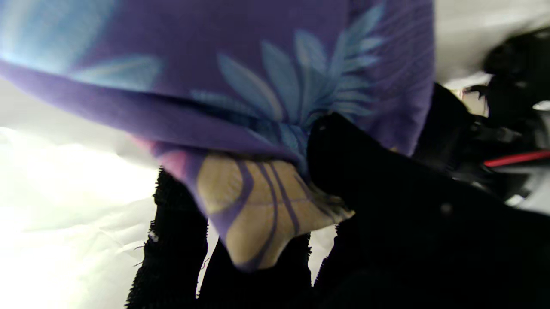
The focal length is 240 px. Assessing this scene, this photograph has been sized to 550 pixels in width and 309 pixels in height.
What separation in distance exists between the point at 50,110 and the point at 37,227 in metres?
0.26

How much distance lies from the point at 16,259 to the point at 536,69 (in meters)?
0.83

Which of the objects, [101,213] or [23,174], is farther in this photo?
[101,213]

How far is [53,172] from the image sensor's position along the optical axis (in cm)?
48.9

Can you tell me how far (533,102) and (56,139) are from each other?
0.68 meters

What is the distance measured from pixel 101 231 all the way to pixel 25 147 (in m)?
0.28

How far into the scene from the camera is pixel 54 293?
1.850ft

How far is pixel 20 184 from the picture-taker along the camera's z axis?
1.502 ft

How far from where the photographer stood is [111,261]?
0.66m

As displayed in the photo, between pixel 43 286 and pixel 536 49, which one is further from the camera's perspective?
pixel 43 286

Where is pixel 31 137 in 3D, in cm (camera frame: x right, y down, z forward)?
(-46.1, -4.0, 44.7)

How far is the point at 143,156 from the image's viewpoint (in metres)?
0.61

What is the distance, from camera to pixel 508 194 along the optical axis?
5.82 inches

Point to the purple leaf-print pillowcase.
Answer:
(275, 73)

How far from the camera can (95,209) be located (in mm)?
586

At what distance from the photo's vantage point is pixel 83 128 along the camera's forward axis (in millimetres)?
504

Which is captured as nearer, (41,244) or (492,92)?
(492,92)

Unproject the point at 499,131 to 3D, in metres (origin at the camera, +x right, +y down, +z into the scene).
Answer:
(0.145, -0.016, 0.145)
